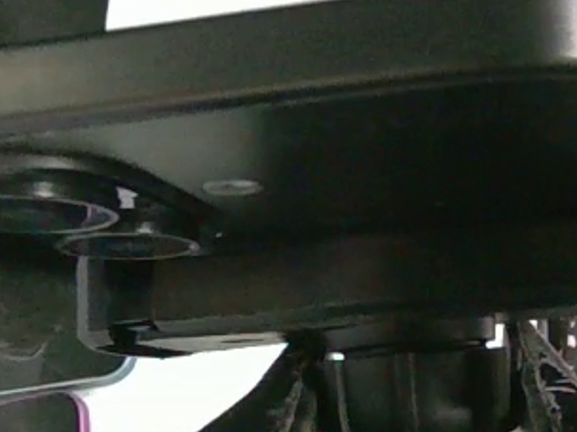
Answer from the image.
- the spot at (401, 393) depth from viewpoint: 10.2 centimetres.
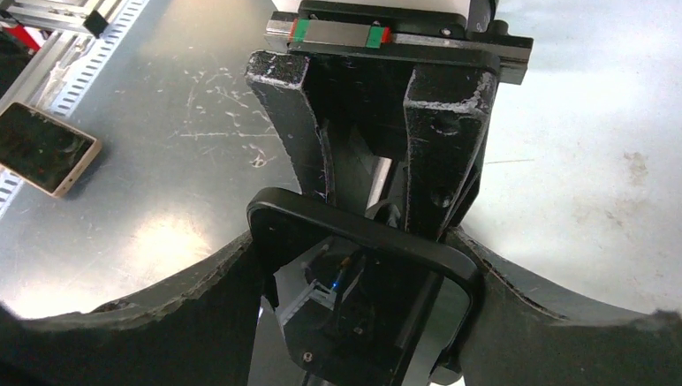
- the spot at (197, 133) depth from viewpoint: 44.8 centimetres.
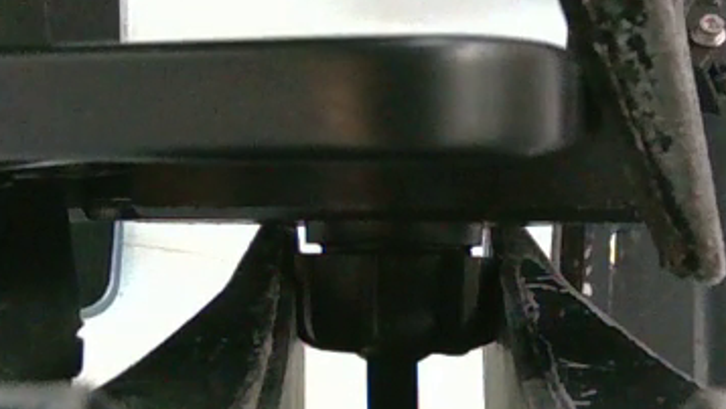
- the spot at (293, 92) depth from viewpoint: 5.5 centimetres.
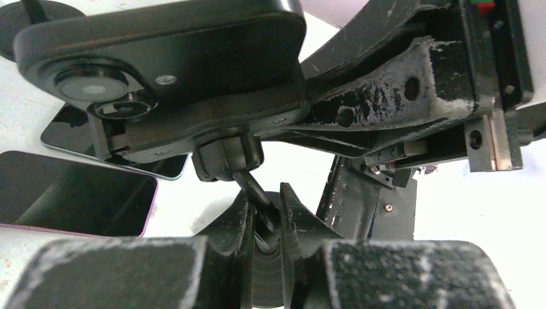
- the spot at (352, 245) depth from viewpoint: 3.3 centimetres.
